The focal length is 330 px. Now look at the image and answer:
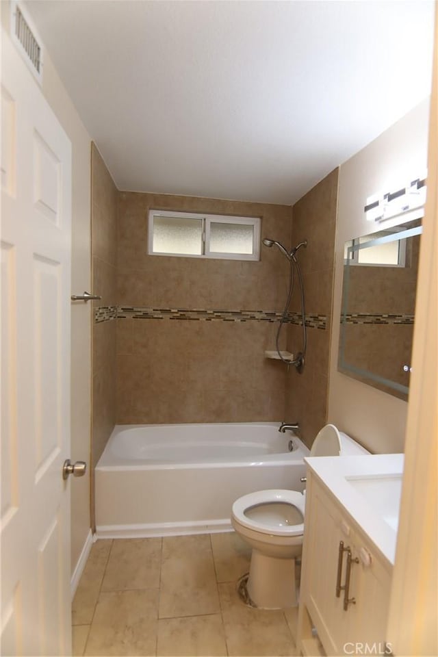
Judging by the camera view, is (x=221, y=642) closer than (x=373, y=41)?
No

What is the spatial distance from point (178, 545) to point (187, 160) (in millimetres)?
2464

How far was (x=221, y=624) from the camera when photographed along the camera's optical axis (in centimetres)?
158

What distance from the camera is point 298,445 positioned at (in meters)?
2.62

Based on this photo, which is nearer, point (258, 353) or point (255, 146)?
point (255, 146)

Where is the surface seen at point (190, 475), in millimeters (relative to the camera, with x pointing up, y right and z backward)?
(-985, -190, -2232)

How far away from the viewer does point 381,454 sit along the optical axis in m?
1.69

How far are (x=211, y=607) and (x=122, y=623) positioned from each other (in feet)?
1.39

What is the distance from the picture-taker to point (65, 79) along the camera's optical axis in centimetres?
142

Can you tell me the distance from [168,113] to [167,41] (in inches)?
17.9

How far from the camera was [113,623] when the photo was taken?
61.3 inches

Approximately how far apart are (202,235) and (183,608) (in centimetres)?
261

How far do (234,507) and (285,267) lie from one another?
2.05m

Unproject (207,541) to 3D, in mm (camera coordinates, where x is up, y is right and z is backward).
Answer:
(-1372, -77, -2150)

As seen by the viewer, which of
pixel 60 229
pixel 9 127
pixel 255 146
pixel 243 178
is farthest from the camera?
pixel 243 178

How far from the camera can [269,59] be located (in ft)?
4.13

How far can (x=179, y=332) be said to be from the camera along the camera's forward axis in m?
2.98

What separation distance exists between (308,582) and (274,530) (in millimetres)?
269

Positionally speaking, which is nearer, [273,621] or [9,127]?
[9,127]

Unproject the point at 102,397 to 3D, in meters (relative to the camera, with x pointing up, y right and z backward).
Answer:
(-0.48, -0.82, -2.34)

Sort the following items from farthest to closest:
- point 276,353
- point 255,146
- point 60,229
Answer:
point 276,353, point 255,146, point 60,229

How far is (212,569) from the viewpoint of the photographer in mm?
1916

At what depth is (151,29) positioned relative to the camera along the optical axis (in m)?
1.15
